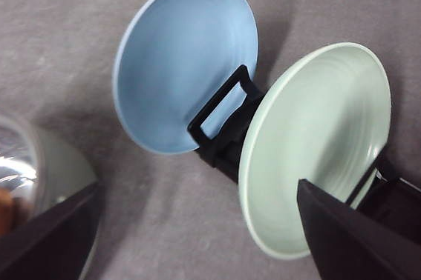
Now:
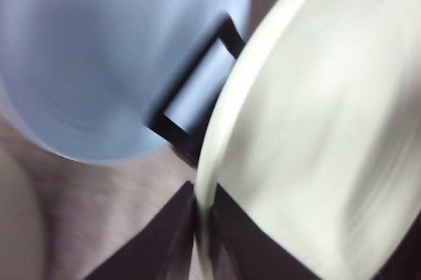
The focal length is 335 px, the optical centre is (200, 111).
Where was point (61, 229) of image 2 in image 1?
[114, 209]
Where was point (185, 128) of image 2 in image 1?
[209, 136]
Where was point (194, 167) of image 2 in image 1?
[215, 168]
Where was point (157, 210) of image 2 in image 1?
[186, 197]
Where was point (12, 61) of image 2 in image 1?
[125, 83]
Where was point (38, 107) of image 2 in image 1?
[131, 112]
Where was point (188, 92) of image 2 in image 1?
[214, 116]
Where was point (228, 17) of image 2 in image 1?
[246, 69]
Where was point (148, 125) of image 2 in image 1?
[190, 133]
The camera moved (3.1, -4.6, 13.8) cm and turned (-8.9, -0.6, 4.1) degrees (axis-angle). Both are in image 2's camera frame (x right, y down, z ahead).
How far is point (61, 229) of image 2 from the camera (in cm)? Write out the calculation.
Same point in image 1: (114, 209)
Lens distortion: small
Without the rotation = (114, 209) rotated by (8.9, 0.6, -4.1) degrees = (126, 160)
Disparity in y = 160 - 229 = -69 px
Pixels from centre = 160 - 111 = 49 px
Depth = (focal length * move down - pixels from centre * move ahead) / disparity = (335 * (-4.6) - 49 * 13.8) / (-69) = (-1541 - 676.2) / (-69) = -2217.2 / (-69) = 32.1 cm
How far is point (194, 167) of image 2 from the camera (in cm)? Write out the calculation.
Same point in image 1: (215, 168)
Lens distortion: small
Without the rotation = (215, 168) rotated by (8.9, 0.6, -4.1) degrees = (220, 114)
Disparity in y = 114 - 167 = -53 px
Pixels from centre = 114 - 111 = 3 px
Depth = (focal length * move down - pixels from centre * move ahead) / disparity = (335 * (-4.6) - 3 * 13.8) / (-53) = (-1541 - 41.4) / (-53) = -1582.4 / (-53) = 29.9 cm
